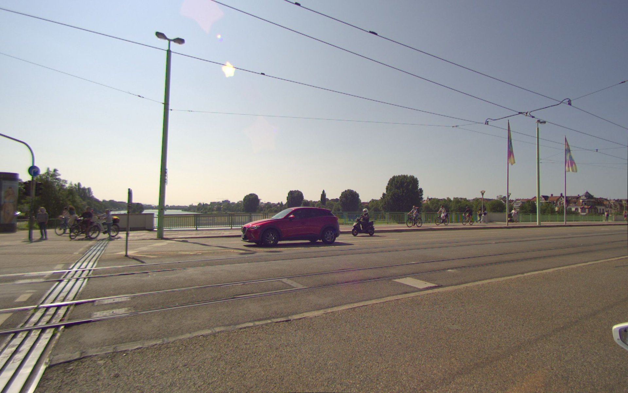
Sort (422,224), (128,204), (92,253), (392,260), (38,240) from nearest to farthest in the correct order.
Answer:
(392,260) < (128,204) < (92,253) < (38,240) < (422,224)

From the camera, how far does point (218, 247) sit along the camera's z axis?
1130 cm

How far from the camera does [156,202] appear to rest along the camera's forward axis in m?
17.4

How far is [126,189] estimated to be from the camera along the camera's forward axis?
951 cm

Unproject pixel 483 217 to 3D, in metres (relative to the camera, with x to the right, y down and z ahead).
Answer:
(18.22, 1.96, 35.08)

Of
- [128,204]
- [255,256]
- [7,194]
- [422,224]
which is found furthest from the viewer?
[7,194]

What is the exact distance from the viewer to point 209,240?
45.9 ft

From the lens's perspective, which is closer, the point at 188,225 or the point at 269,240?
the point at 269,240

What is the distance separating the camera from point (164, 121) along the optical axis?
696 inches

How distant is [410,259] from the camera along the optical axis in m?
8.60

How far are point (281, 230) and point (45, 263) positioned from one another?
23.5 feet

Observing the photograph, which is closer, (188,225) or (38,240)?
(38,240)

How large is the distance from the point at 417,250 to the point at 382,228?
12.5 metres

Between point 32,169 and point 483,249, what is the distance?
22.8 m

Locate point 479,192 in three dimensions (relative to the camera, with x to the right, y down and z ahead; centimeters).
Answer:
(1880, -74, 3706)

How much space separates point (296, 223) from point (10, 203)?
28.7 meters

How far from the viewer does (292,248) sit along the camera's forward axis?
416 inches

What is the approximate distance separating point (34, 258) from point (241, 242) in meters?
6.32

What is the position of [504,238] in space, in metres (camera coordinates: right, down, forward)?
(8.28, 1.67, 14.15)

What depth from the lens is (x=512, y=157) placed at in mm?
31288

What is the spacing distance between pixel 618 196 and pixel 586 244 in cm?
6606

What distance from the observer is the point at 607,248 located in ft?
36.3

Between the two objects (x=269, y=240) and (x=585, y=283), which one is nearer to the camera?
(x=585, y=283)
